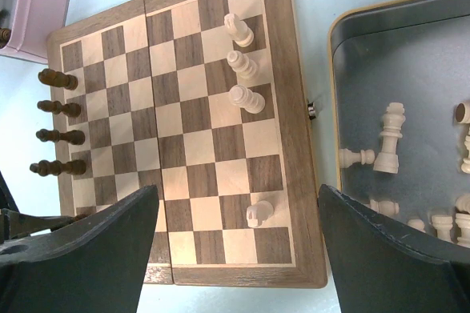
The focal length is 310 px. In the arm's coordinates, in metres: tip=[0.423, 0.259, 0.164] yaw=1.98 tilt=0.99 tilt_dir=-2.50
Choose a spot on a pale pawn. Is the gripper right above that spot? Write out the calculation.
Pale pawn: at (239, 30)
Where the gripper would land: (286, 184)
Gap right in the image ≈ -0.029 m
Gap up in the image ≈ 0.120 m
Image right, in the arm's axes = (cos(yaw), sin(yaw)) = (cos(1.98), sin(1.98)) = (-0.398, 0.917)
Image up, in the arm's axes = (-sin(yaw), cos(yaw)) = (-0.917, -0.398)
Move = gap right × image right + gap up × image up = -0.029 × (-0.398, 0.917) + 0.120 × (-0.917, -0.398) = (-0.098, -0.074) m
Target = tip + move = (0.423, 0.259) + (-0.098, -0.074) = (0.325, 0.185) m
Distance to move = √((-0.098)² + (-0.074)²) = 0.123 m
Lined up (within 0.02 m)? 0.123 ≥ 0.02, so no
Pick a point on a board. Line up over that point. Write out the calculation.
Board: at (158, 120)
Where the gripper would land: (286, 184)
Gap right in the image ≈ -0.123 m
Gap up in the image ≈ 0.061 m
Image right, in the arm's axes = (cos(yaw), sin(yaw)) = (cos(1.98), sin(1.98)) = (-0.398, 0.917)
Image up, in the arm's axes = (-sin(yaw), cos(yaw)) = (-0.917, -0.398)
Move = gap right × image right + gap up × image up = -0.123 × (-0.398, 0.917) + 0.061 × (-0.917, -0.398) = (-0.007, -0.137) m
Target = tip + move = (0.423, 0.259) + (-0.007, -0.137) = (0.416, 0.122) m
Distance to move = √((-0.007)² + (-0.137)²) = 0.137 m
Lined up before moving (within 0.02 m)? 0.137 ≥ 0.02, so no
